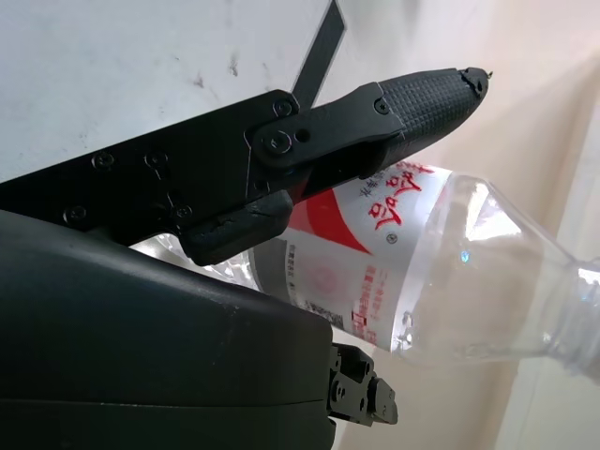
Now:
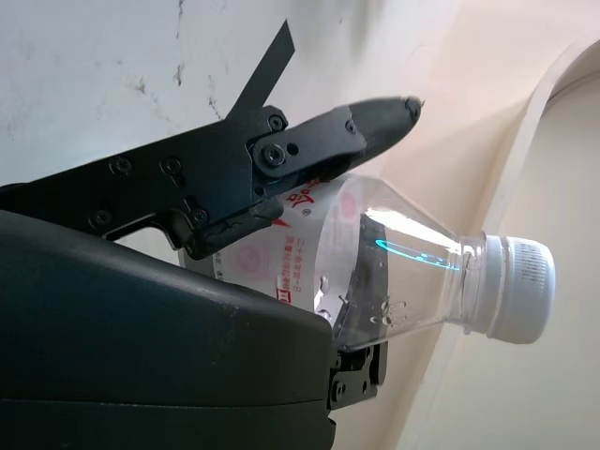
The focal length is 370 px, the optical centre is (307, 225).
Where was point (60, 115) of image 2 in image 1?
[125, 117]
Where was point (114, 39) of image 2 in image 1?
[169, 33]
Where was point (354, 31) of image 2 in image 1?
[405, 1]
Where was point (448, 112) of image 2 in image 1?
[511, 81]
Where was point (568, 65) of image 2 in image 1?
out of view
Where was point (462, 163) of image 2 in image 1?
[533, 134]
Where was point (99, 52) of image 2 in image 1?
[156, 49]
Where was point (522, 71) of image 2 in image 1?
[599, 19]
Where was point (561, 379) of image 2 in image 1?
out of view
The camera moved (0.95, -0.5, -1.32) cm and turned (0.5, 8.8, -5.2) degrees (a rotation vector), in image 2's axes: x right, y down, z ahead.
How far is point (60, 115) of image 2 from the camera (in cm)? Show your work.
Match in image 1: (125, 117)
Lens distortion: small
Corrected for the turn = (125, 117) rotated by (-0.5, -8.8, 5.2) degrees = (61, 90)
Parallax in y = 90 − 115 = -25 px
Pixels from centre = 90 − 225 = -135 px
Depth = (focal length × move down − pixels from centre × move ahead) / parallax = (370 × (-0.5) − (-135) × (-1.32)) / (-25) = (-185 − 178.2) / (-25) = -363.2 / (-25) = 14.5 cm
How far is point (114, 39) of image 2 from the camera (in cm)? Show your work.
Match in image 1: (169, 33)
Lens distortion: small
Corrected for the turn = (169, 33) rotated by (-0.5, -8.8, 5.2) degrees = (120, 9)
Parallax in y = 9 − 39 = -30 px
Pixels from centre = 9 − 225 = -216 px
Depth = (focal length × move down − pixels from centre × move ahead) / parallax = (370 × (-0.5) − (-216) × (-1.32)) / (-30) = (-185 − 285.12) / (-30) = -470.12 / (-30) = 15.7 cm
